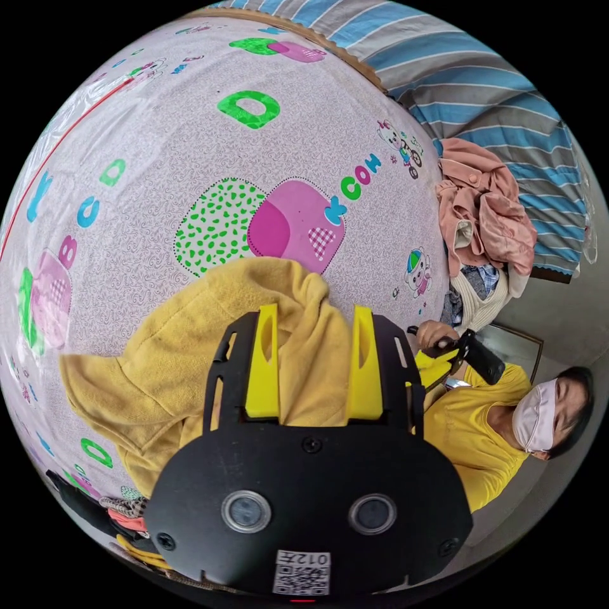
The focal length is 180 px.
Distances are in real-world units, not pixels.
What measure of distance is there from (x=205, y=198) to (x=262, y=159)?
8.8 centimetres

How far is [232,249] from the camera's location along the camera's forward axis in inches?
7.32

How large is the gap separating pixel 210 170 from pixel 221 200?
0.043m

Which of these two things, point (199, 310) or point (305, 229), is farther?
point (305, 229)

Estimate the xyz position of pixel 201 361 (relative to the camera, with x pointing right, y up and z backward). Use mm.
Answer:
(-101, -50, -145)

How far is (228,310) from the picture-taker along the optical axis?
0.488 feet

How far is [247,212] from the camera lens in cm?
18.4

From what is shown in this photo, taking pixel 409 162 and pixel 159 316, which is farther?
pixel 409 162

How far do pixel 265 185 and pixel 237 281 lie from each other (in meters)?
0.133

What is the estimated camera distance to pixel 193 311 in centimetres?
14.3

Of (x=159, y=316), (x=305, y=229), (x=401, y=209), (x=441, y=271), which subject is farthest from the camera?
(x=441, y=271)

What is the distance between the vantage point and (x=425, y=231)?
1.177 ft

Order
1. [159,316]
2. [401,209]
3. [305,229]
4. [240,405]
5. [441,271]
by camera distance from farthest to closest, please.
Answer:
1. [441,271]
2. [401,209]
3. [305,229]
4. [159,316]
5. [240,405]

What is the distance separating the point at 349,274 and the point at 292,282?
0.356 ft

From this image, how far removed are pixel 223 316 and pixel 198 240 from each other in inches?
3.79

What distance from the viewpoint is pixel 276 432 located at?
0.162 feet

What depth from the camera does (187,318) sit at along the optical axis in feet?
0.467

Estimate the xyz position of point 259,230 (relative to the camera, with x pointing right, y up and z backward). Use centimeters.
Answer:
(-5.9, 9.3, -19.5)

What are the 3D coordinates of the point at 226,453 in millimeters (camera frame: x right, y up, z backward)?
(-26, -46, -42)

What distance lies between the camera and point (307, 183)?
208 mm

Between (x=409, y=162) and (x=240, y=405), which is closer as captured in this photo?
(x=240, y=405)

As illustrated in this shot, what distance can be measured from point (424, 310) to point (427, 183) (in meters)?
0.356

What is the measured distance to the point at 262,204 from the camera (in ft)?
0.622
